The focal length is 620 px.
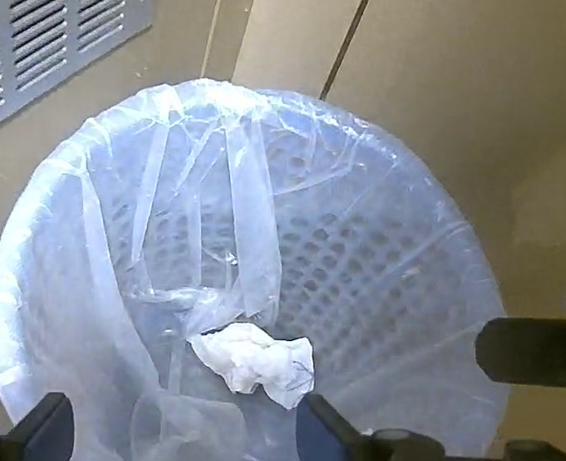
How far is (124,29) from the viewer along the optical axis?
294 mm

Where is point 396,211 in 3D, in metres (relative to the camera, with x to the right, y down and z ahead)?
(0.066, -0.011, 0.351)

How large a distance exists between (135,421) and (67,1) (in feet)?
0.925

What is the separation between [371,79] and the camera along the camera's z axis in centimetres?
38.7

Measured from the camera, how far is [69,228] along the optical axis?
0.960 ft

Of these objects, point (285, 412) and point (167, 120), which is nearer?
point (167, 120)

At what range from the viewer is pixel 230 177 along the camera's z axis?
0.358 metres

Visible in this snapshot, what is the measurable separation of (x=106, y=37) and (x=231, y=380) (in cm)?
27.8

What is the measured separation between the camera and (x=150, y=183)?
33.8 centimetres

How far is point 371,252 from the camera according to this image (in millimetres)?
375

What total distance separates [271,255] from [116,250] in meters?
0.108

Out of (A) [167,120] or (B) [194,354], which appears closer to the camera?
(A) [167,120]

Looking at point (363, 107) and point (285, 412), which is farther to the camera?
point (285, 412)

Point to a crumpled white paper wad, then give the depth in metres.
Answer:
(257, 365), 0.461 metres

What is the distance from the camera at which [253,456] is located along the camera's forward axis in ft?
1.409

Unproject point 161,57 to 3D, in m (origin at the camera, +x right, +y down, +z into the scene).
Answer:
(-0.069, -0.103, 0.348)

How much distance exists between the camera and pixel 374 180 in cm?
35.0

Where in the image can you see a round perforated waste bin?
(386, 261)

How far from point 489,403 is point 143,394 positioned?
0.244m
